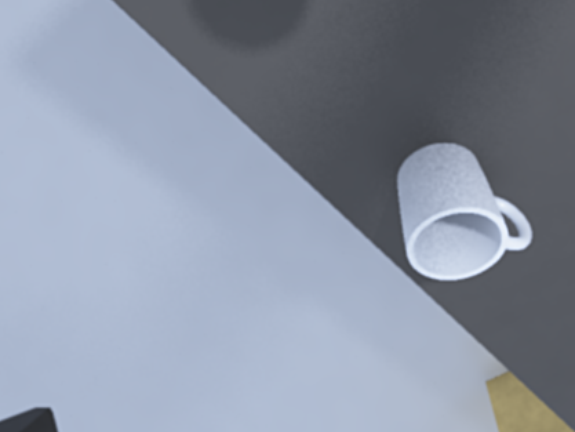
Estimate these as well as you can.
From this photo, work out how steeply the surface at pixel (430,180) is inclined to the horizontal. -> 87°.
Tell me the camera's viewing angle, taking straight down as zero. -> 42°.
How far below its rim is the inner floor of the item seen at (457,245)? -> 3 in.
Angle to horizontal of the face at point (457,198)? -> 89°.
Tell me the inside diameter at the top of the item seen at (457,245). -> 3 in.
